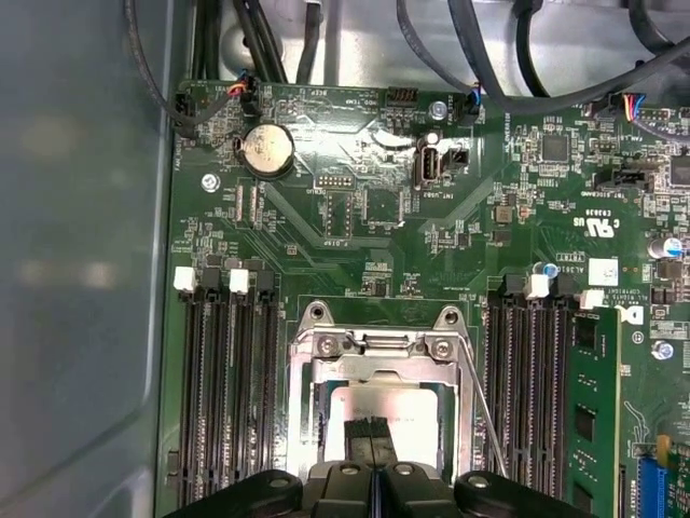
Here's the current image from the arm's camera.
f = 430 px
1. What depth would a depth sensor at the camera report for the cpu @ (410, 405)?
(A) 16.9 cm (B) 11.5 cm (C) 5.4 cm (D) 7.9 cm
A
2. What is the distance between the camera and the board @ (356, 206)?
(A) 10.4 cm (B) 18.0 cm
B
3. I need to know: is the socket @ (377, 343) over 10 cm from the camera?
(A) No (B) Yes
B
4. Estimate the real-world distance between the board @ (356, 206) and the socket @ (377, 343).
(A) 2.8 cm (B) 5.7 cm (C) 1.4 cm (D) 11.5 cm
B
5. Is the point at (424, 343) further away from the camera than the point at (78, 56)?
(A) Yes (B) No
A
6. What's the camera's distance to the point at (494, 413)?
(A) 28.0 cm (B) 17.6 cm (C) 44.5 cm
B
7. How far is the cpu @ (410, 405) from the point at (471, 73)?
(A) 5.5 cm (B) 9.1 cm (C) 14.9 cm
C
